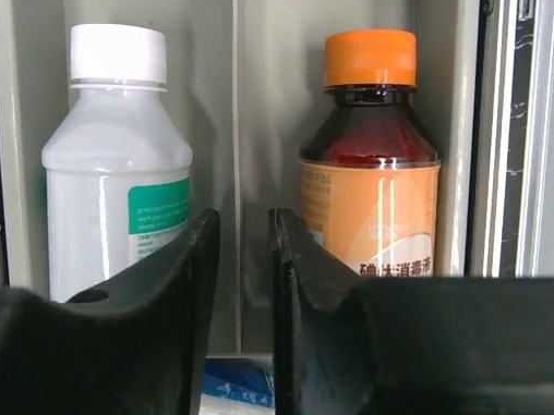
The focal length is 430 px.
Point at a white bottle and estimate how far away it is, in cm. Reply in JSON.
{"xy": [117, 158], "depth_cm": 11.8}
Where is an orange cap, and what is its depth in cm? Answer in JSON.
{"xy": [376, 57], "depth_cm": 12.4}
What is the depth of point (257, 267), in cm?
16.3
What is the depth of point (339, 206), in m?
0.124
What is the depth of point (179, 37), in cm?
15.5
